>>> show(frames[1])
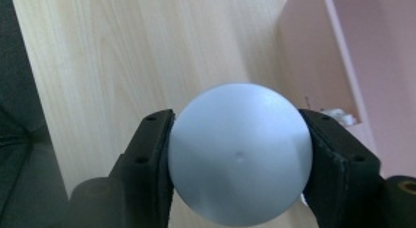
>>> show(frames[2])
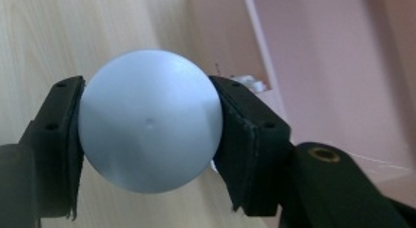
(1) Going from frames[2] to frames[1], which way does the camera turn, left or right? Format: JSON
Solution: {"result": "left"}
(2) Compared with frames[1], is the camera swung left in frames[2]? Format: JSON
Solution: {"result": "no"}
